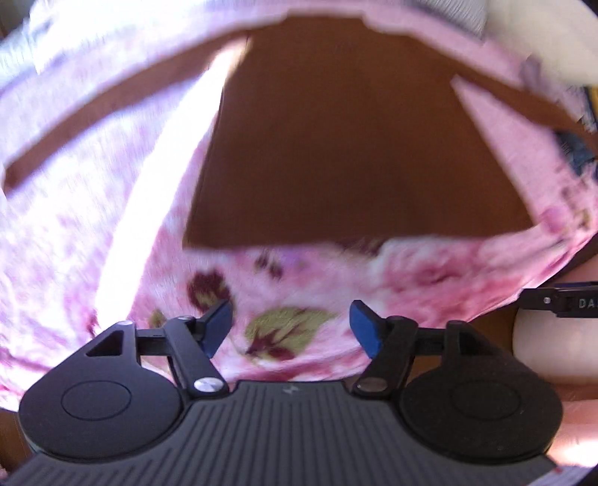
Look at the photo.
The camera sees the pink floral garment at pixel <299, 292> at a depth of 0.239 m.
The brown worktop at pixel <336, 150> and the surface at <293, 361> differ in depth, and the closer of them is the surface at <293, 361>.
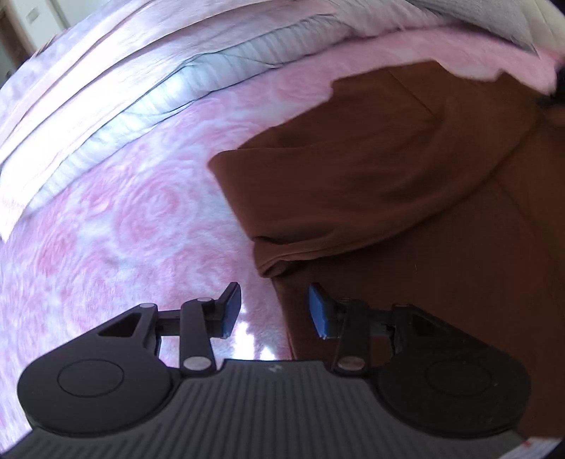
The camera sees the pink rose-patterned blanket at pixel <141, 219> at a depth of 0.265 m.
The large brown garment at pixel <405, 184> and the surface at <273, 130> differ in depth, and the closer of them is the large brown garment at pixel <405, 184>.
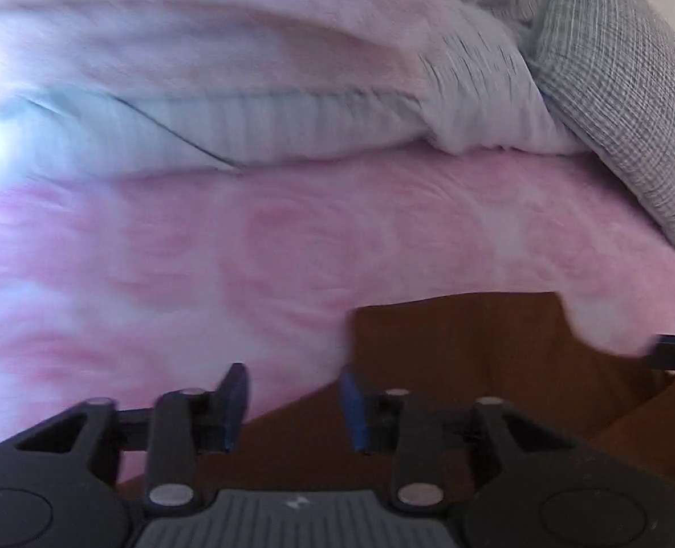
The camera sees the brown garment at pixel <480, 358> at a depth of 0.243 m.
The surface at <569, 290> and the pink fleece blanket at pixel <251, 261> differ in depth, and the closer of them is the pink fleece blanket at pixel <251, 261>.
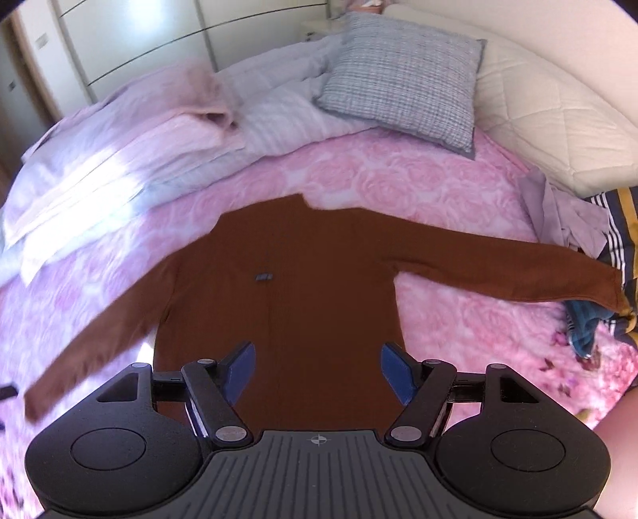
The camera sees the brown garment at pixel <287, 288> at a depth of 0.486 m.
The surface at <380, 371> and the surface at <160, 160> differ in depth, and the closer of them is the surface at <380, 371>.
